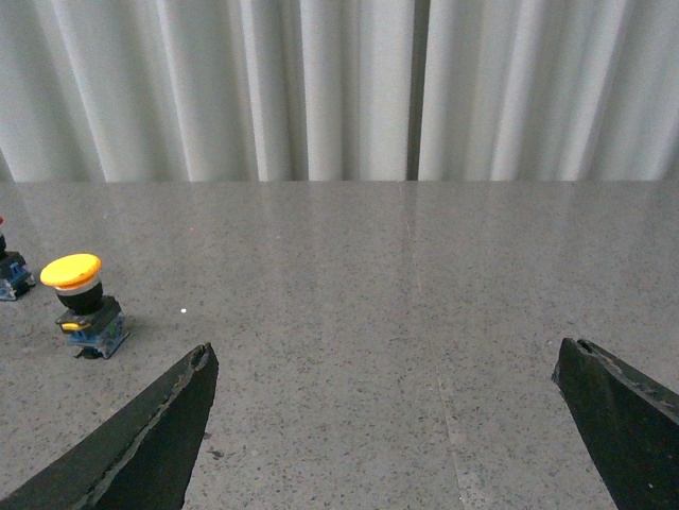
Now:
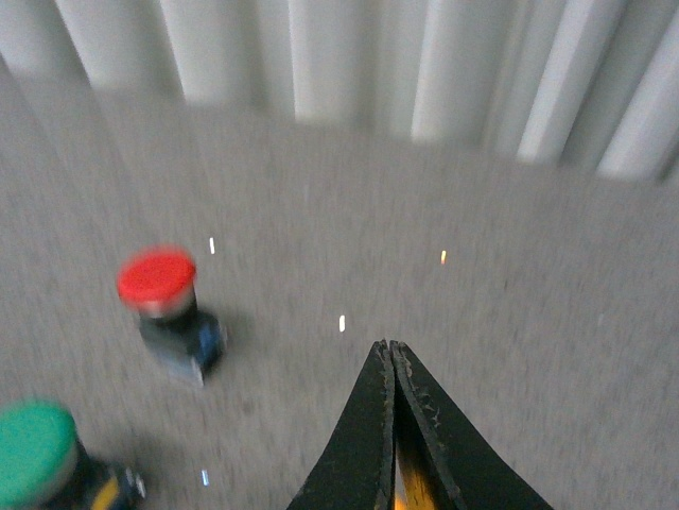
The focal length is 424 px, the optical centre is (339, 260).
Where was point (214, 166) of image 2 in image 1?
[35, 205]
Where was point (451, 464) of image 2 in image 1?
on the gripper
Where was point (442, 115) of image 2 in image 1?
[203, 156]
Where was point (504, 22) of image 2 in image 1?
[224, 96]
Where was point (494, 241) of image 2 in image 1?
[229, 213]
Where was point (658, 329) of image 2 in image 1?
[309, 233]
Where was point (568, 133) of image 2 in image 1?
[282, 156]
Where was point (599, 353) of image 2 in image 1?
[273, 246]
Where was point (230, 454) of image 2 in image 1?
[36, 317]
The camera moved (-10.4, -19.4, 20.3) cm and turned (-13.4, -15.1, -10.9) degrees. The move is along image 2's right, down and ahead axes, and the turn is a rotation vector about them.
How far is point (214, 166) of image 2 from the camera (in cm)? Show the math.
In image 1: (35, 205)
Lens distortion: small
Without the rotation = (35, 205) rotated by (13.4, 15.1, 10.9) degrees = (189, 70)
Parallax in y = 70 − 166 = -96 px
Pixels from centre = 70 − 260 = -190 px
Depth = (focal length × move down − pixels from centre × move ahead) / parallax = (424 × (-19.4) − (-190) × 20.3) / (-96) = (-8225.6 − (-3857)) / (-96) = -4368.6 / (-96) = 45.5 cm
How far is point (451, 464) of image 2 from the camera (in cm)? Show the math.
In image 1: it moves with the camera, so can't triangulate
Estimated depth ≈ 6.2 cm
